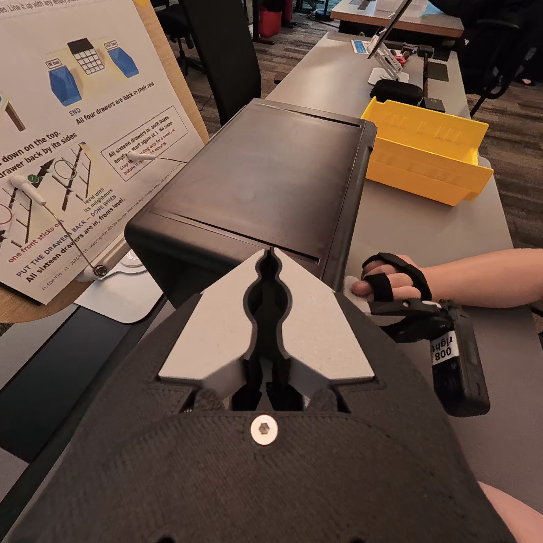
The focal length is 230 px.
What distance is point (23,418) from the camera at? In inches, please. 10.7 inches
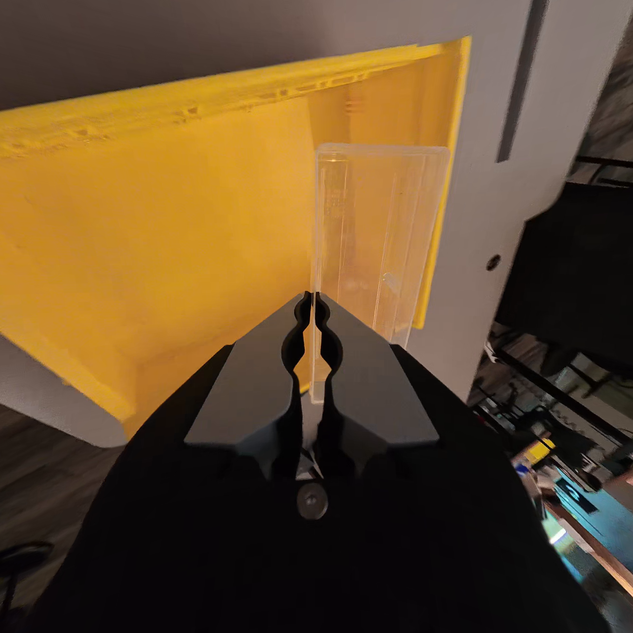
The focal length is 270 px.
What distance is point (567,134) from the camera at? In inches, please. 14.5 inches
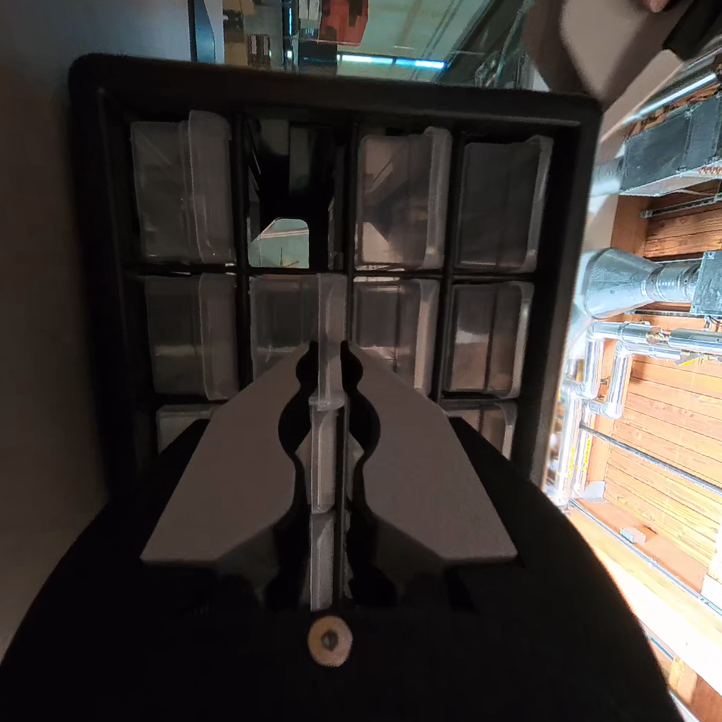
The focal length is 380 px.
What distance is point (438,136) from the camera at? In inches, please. 6.5 inches
